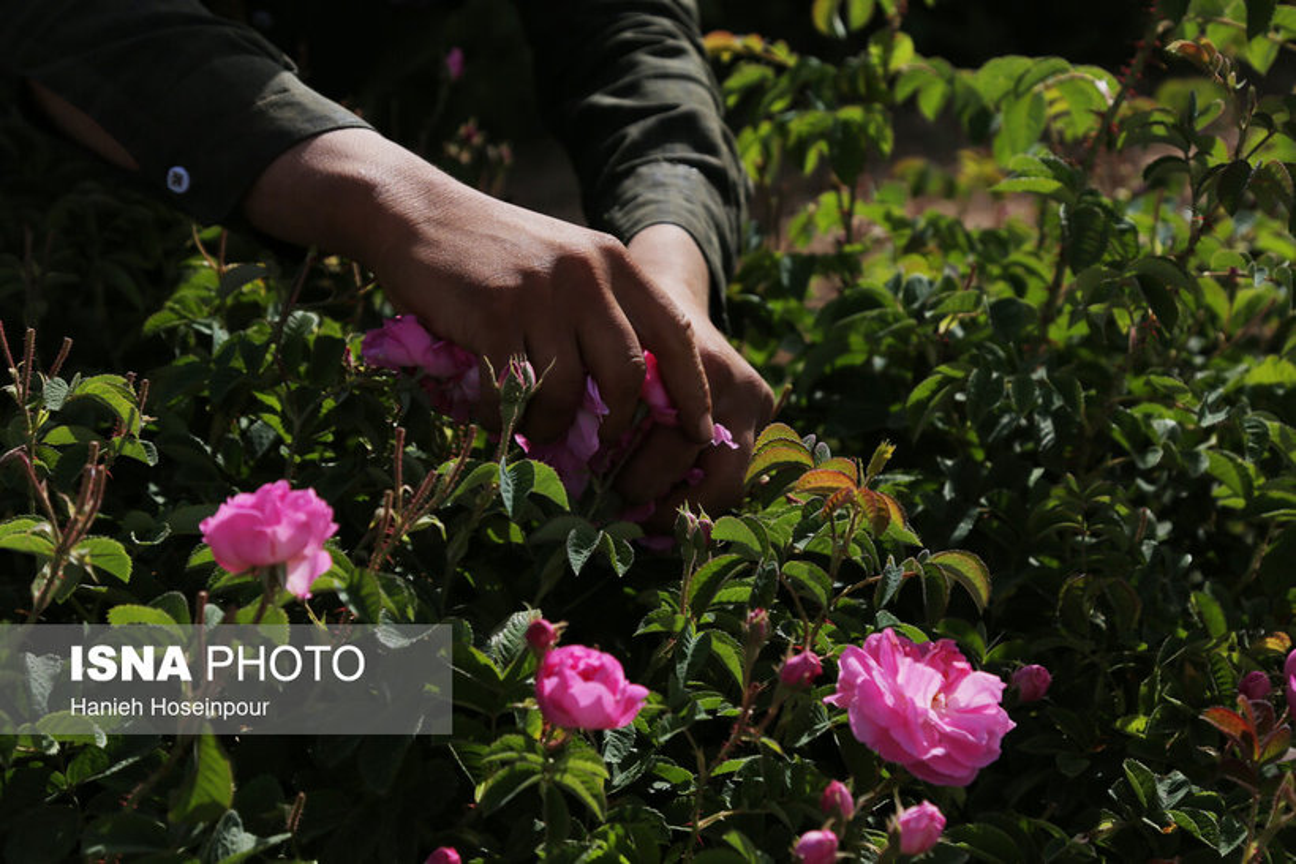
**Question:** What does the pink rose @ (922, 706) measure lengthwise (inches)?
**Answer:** 2.6

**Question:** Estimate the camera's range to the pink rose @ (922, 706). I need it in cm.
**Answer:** 67.5

